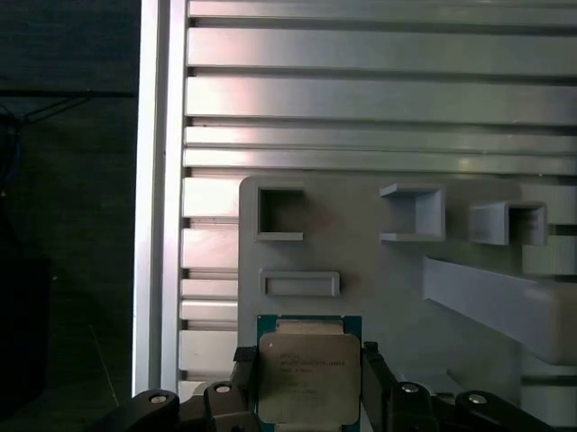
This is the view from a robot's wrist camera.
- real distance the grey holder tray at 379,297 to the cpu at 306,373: 5.4 inches.
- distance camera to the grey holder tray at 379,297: 10.7 inches.
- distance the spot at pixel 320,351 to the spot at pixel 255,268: 5.1 inches.
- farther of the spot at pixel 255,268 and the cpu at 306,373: The spot at pixel 255,268.
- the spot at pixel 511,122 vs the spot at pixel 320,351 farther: The spot at pixel 511,122.
